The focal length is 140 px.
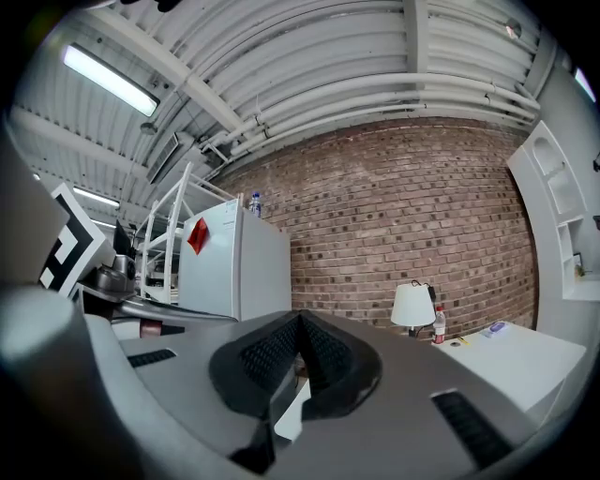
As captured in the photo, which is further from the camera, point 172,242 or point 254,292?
point 172,242

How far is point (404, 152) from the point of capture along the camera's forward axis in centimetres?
87.4

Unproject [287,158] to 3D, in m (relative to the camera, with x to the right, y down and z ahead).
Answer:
(-0.131, -0.834, 1.311)

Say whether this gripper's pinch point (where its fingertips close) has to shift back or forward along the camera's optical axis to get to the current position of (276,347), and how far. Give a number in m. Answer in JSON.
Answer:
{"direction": "back", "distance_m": 0.034}

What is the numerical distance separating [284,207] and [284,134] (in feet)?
2.353

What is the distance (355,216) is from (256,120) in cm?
119.4

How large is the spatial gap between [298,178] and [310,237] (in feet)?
1.845

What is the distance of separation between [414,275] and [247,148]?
5.973 feet

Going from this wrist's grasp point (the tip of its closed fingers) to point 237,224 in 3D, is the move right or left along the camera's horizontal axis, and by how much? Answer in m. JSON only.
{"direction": "left", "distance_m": 0.254}

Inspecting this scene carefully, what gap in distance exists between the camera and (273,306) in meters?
0.740

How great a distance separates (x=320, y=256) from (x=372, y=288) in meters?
0.409

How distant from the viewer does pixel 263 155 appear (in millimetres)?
1476

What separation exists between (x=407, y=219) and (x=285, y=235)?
2.750 feet

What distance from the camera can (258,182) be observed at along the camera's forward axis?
55.09 inches

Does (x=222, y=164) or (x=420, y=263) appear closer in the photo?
(x=420, y=263)

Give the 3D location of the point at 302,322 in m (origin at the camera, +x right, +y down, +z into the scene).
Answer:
(0.002, 0.062, 0.101)

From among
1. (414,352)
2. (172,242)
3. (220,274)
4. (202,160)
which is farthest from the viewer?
(202,160)

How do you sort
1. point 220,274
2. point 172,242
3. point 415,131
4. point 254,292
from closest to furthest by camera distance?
point 220,274 → point 254,292 → point 172,242 → point 415,131

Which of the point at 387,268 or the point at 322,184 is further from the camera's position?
the point at 322,184

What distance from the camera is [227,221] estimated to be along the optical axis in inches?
22.19

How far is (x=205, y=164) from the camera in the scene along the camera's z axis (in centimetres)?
151.1

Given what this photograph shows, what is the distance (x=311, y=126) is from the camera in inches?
41.73

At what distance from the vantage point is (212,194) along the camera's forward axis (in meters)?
1.060

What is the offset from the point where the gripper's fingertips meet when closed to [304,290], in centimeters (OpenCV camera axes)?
(3.5, 29.7, 88.4)

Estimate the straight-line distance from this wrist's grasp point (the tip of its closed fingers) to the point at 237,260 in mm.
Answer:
500

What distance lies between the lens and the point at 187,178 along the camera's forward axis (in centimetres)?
82.3

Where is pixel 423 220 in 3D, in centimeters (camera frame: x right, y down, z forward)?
(80.8, -13.7, 75.8)
